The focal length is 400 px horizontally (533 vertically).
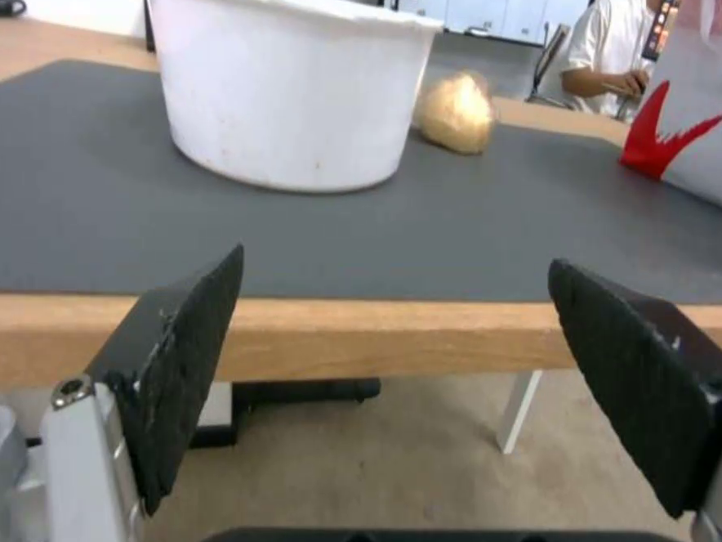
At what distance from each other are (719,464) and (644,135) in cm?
54.2

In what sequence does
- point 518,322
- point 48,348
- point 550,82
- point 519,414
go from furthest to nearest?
1. point 550,82
2. point 519,414
3. point 518,322
4. point 48,348

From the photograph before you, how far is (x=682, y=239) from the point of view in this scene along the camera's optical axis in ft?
1.191

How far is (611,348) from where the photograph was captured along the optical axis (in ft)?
0.331

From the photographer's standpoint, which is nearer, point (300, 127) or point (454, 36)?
point (300, 127)

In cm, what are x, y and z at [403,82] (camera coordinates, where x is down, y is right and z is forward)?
(-10.2, 3.1, 28.6)

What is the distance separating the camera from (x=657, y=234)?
1.175ft

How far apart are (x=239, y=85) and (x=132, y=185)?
85 mm

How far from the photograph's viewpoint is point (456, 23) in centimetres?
280.4

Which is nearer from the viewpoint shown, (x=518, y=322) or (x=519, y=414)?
(x=518, y=322)

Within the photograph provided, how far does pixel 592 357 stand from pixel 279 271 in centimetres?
15.2

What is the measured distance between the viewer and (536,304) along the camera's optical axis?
23.8 cm

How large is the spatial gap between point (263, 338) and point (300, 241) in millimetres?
65

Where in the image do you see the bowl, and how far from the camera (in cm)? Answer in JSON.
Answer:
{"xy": [291, 97], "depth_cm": 25.2}

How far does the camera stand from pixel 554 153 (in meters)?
0.528

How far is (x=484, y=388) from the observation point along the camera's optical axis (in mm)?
1403

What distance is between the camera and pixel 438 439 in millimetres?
1211

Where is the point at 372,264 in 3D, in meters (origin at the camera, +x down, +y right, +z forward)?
(-0.003, 0.007, 0.236)
